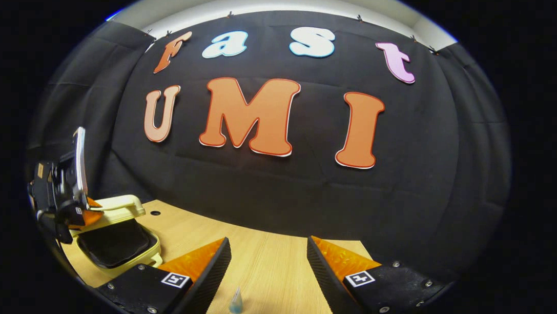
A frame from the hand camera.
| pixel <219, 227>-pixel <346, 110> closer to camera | Pixel <346, 110>. |
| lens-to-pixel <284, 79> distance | 0.52 metres. |
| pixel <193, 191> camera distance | 0.64 metres. |
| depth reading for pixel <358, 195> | 0.54 metres. |
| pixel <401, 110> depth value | 0.47 metres. |
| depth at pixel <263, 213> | 0.60 metres. |
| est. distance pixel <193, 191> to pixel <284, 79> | 0.62 metres. |
